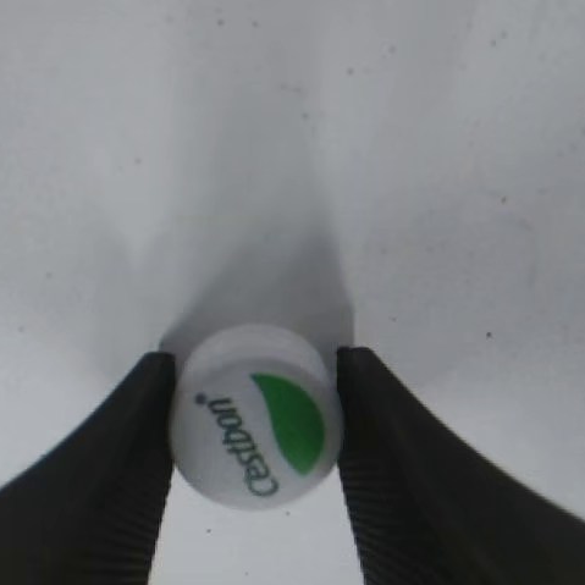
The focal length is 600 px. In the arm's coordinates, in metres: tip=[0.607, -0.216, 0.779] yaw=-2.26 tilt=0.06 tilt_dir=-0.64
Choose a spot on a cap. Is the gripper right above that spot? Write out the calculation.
Cap: at (255, 414)
Where the gripper would land: (258, 396)
Gap right in the image ≈ -0.001 m
Gap up in the image ≈ 0.007 m (measured parallel to the ground, though from here the point appears below the landing spot)
Image right, in the arm's axes = (cos(yaw), sin(yaw)) = (cos(-2.26), sin(-2.26)) = (-0.636, -0.772)
Image up, in the arm's axes = (-sin(yaw), cos(yaw)) = (0.772, -0.636)
Move = gap right × image right + gap up × image up = -0.001 × (-0.636, -0.772) + 0.007 × (0.772, -0.636) = (0.006, -0.004) m
New position = tip + move = (0.607, -0.216) + (0.006, -0.004) = (0.613, -0.220) m
Length of the move = √(0.006² + (-0.004)²) = 0.007 m
Lined up (within 0.02 m)? 0.007 < 0.02, so yes
